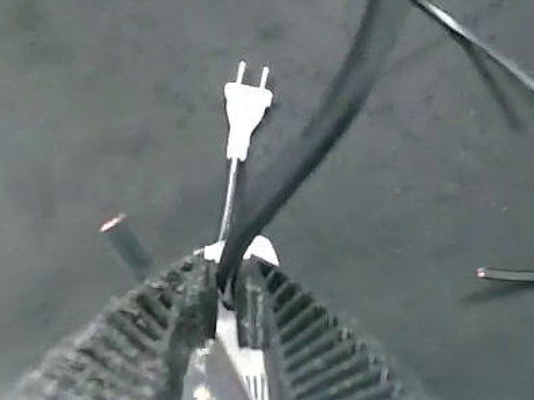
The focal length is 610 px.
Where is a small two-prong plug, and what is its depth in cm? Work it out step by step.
Position in the image: (248, 100)
Edge pixels: (226, 112), (265, 112)
Apparent span = 265 − 226 = 39 px
True span ≈ 2.1 cm
Distance = focal length × true span / apparent span = 610 × 2.1 / 39 = 32.8 cm
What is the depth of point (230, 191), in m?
0.317
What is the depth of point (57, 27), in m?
0.337
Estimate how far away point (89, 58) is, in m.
0.333
